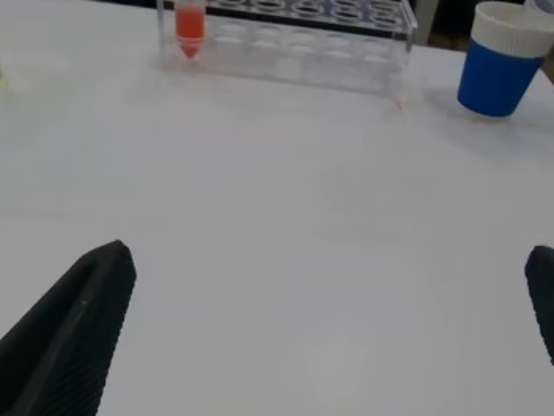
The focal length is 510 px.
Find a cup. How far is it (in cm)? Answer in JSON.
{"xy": [510, 41], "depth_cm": 44.5}
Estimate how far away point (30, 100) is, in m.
0.435
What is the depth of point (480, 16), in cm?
45.1
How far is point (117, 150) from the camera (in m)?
0.396
